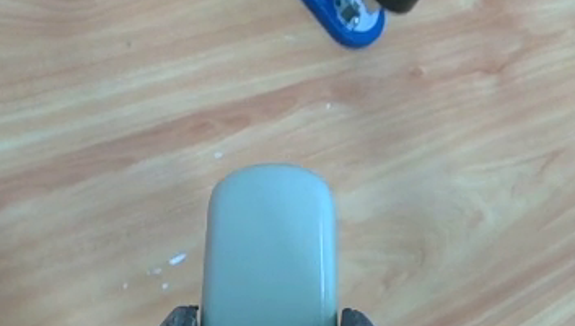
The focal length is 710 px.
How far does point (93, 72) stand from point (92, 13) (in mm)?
27

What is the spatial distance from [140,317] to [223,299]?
0.188m

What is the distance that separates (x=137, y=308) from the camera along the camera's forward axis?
0.307 m

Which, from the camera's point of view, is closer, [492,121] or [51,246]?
[51,246]

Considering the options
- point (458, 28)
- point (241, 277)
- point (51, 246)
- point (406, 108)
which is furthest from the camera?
point (458, 28)

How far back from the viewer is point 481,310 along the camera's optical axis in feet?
1.309

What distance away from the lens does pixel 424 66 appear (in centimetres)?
41.1

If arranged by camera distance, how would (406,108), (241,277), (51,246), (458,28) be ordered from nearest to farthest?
(241,277)
(51,246)
(406,108)
(458,28)

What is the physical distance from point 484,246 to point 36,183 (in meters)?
0.250

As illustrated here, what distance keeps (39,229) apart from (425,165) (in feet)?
0.693

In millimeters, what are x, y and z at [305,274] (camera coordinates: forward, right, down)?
(134, 3, 22)

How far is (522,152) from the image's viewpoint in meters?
0.436

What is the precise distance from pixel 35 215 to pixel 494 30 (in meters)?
0.295

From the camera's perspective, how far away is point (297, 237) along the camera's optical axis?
0.449 ft

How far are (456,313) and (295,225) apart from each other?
0.916 ft

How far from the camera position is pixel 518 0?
0.457 m

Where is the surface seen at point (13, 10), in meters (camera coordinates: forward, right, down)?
(0.307, -0.117, -0.065)

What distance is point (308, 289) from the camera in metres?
0.133

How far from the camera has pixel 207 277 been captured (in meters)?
0.136

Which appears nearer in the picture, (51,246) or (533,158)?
(51,246)

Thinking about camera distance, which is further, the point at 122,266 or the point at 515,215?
the point at 515,215

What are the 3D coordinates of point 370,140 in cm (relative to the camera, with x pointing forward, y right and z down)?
(38.3, 4.4, -1.1)

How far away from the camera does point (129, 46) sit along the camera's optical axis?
329 millimetres
